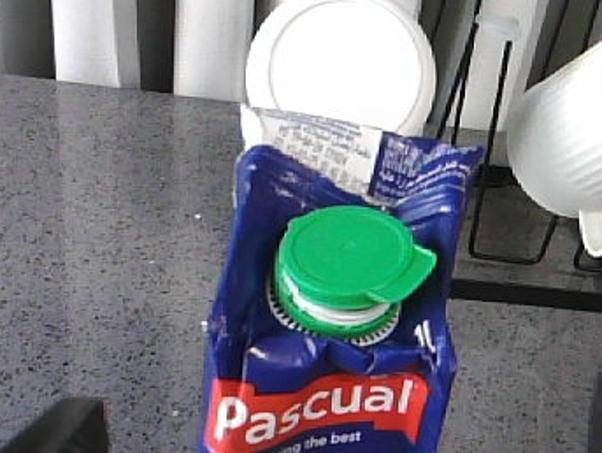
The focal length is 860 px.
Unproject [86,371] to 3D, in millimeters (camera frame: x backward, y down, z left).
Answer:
(-412, 67, 99)

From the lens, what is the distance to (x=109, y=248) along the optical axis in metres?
0.48

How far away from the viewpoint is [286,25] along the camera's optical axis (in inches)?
15.09

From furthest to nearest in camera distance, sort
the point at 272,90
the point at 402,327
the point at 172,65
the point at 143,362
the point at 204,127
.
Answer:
the point at 172,65, the point at 204,127, the point at 143,362, the point at 272,90, the point at 402,327

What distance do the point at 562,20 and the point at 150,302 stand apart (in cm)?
28.6

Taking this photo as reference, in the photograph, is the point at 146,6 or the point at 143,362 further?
the point at 146,6

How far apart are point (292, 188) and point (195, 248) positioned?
29.3 cm

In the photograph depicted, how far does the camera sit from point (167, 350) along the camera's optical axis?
0.43m

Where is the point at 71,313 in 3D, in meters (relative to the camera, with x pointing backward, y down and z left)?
(-0.442, 0.043, 0.114)

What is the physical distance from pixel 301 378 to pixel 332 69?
0.22 metres

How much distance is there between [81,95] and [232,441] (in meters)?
0.47

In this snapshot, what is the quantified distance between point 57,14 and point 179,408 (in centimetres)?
32.5

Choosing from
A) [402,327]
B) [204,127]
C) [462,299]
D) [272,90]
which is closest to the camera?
[402,327]

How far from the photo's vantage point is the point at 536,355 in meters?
0.45

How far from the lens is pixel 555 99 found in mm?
416

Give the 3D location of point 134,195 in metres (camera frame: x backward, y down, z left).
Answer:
(-0.526, -0.018, 0.099)

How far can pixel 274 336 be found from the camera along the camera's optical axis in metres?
0.19

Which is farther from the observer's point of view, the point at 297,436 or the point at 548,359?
the point at 548,359

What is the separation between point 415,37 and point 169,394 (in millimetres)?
197

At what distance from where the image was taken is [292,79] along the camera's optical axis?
38.1 centimetres

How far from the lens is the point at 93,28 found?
603 millimetres

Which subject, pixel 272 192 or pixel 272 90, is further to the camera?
pixel 272 90

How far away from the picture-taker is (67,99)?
1.992ft
